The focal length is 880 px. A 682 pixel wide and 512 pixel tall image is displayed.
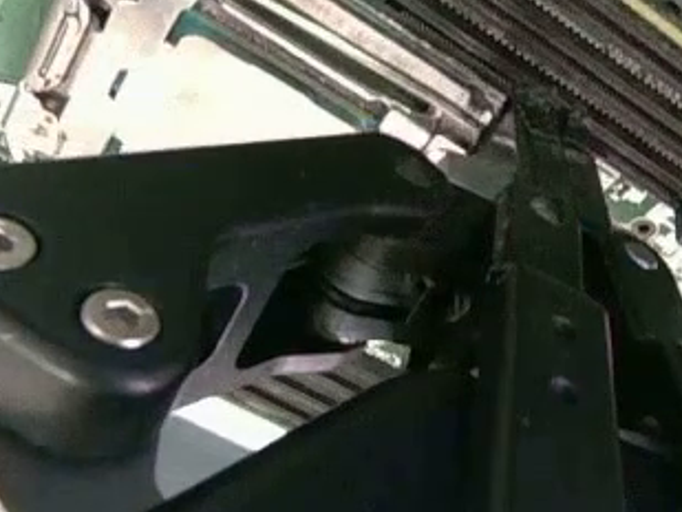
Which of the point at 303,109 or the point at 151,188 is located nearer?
the point at 151,188

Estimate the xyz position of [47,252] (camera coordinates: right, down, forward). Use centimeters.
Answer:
(-2.4, 0.0, 7.7)

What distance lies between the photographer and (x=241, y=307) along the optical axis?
3.81 inches

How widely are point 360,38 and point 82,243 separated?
0.093 metres

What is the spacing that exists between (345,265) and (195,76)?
0.243 ft

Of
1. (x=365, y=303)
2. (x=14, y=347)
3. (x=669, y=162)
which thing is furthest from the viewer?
(x=669, y=162)

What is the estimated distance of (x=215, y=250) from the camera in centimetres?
8.7

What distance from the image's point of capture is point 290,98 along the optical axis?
165mm

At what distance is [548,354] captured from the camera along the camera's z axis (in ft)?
0.276

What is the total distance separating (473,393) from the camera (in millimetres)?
84

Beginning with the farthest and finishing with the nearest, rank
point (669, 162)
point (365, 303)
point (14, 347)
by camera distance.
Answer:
point (669, 162)
point (365, 303)
point (14, 347)

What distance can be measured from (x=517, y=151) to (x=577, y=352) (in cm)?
5.5

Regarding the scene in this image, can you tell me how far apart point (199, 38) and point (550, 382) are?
10.5cm

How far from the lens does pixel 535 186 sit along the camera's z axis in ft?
0.399

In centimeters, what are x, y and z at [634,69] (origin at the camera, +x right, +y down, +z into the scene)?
(5.3, -3.4, 15.1)

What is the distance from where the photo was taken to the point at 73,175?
0.282 feet

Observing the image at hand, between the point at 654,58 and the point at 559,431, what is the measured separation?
0.093 m

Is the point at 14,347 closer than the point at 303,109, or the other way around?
the point at 14,347

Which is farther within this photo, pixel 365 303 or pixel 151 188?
pixel 365 303

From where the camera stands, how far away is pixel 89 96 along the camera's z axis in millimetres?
178

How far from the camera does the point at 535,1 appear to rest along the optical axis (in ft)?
0.485

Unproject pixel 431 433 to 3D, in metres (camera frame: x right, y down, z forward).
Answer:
(0.008, 0.016, 0.080)

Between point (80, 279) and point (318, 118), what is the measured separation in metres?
0.097
